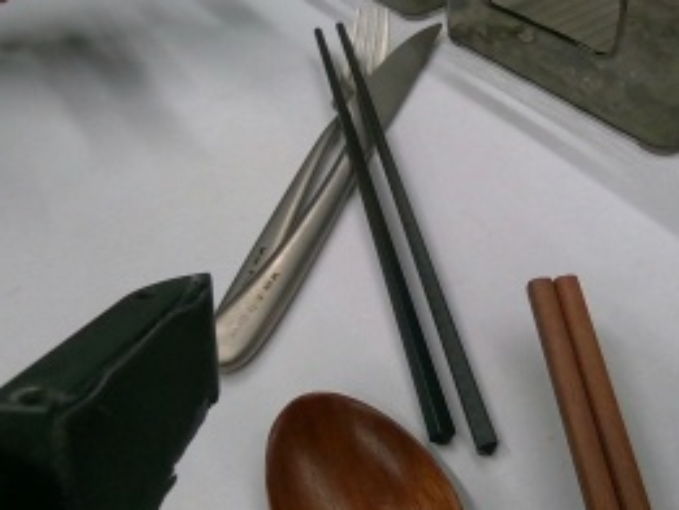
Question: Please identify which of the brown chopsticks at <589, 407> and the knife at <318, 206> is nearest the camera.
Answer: The brown chopsticks.

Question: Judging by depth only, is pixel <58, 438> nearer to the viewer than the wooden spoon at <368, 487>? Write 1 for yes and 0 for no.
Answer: 1

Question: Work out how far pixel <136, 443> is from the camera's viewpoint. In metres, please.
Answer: About 0.068 m.

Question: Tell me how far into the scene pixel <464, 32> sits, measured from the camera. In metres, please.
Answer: About 0.293 m.

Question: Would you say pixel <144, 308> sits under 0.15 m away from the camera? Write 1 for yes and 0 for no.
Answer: 1

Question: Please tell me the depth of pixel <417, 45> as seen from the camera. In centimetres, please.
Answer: About 29.6 cm.

